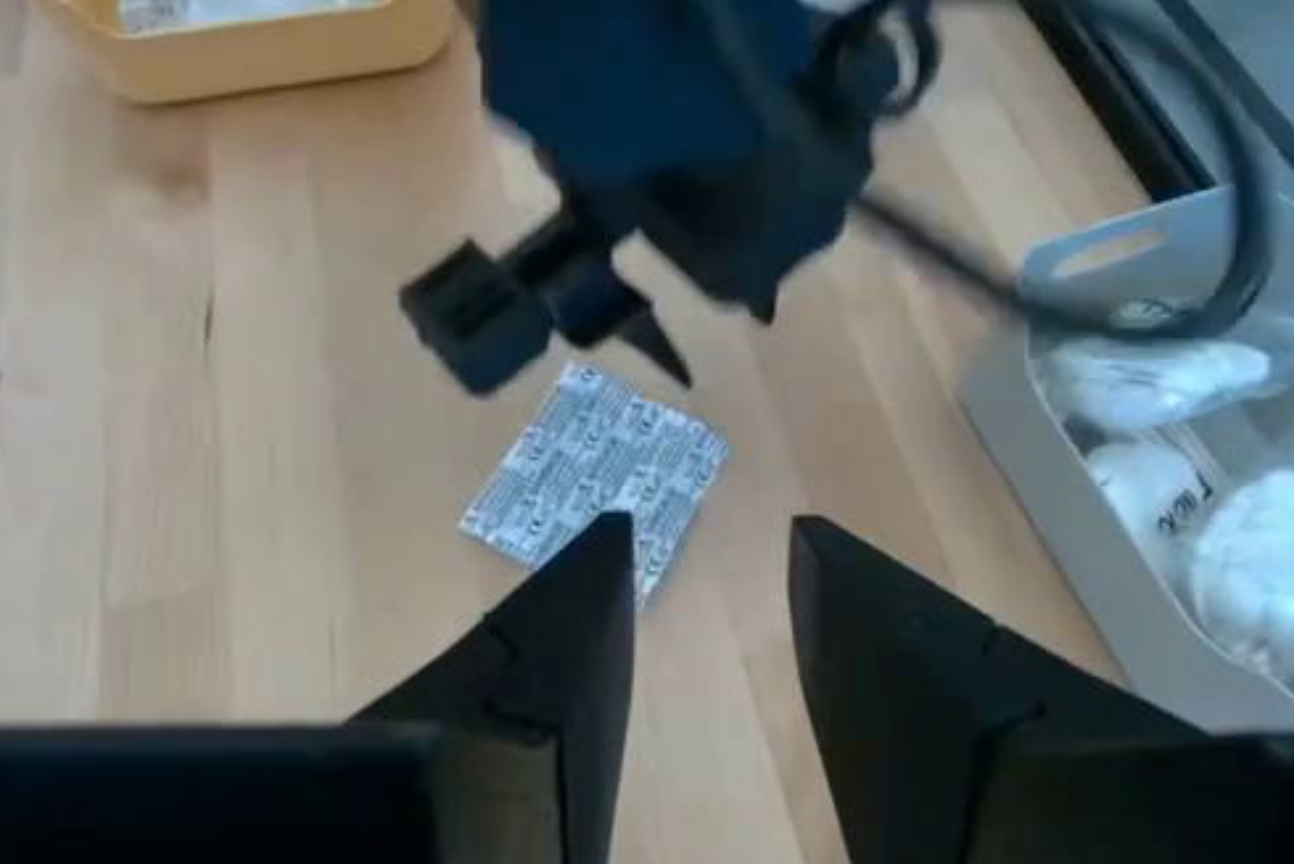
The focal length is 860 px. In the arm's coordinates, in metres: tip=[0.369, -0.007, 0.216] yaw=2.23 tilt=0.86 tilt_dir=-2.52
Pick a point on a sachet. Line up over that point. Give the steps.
Sachet: at (592, 468)
Going straight down, the gripper lands at: (647, 766)
Offset right in the image ≈ -0.023 m
Offset up in the image ≈ 0.118 m
Image right, in the arm's axes = (cos(yaw), sin(yaw)) = (cos(2.23), sin(2.23)) = (-0.612, 0.790)
Image up, in the arm's axes = (-sin(yaw), cos(yaw)) = (-0.790, -0.612)
Move = offset right × image right + offset up × image up = -0.023 × (-0.612, 0.790) + 0.118 × (-0.790, -0.612) = (-0.079, -0.090) m
Target = tip + move = (0.369, -0.007) + (-0.079, -0.090) = (0.290, -0.097) m
Length of the move = √((-0.079)² + (-0.090)²) = 0.120 m
Lined up before moving (within 0.02 m)? 0.120 ≥ 0.02, so no
